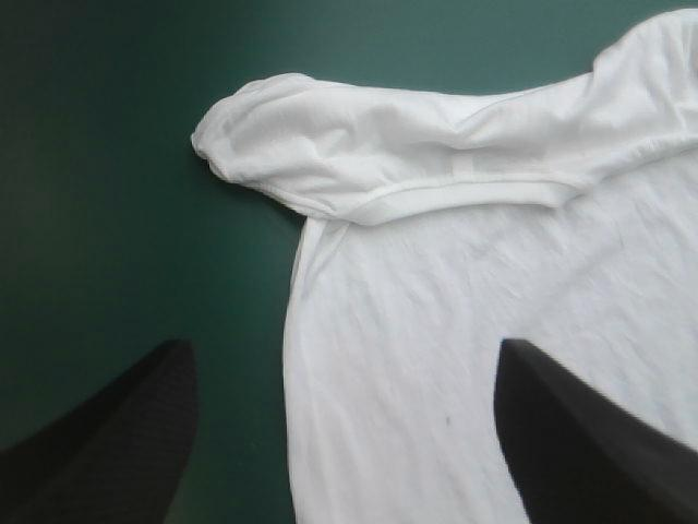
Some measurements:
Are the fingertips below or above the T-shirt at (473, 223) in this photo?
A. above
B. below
B
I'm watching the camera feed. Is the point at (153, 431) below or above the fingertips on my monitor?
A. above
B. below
B
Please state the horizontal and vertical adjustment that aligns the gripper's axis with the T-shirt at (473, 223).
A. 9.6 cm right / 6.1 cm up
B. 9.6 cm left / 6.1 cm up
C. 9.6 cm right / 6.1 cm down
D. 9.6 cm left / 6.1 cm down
C
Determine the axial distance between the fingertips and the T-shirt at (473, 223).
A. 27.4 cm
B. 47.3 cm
A
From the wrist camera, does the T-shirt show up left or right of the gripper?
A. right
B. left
A
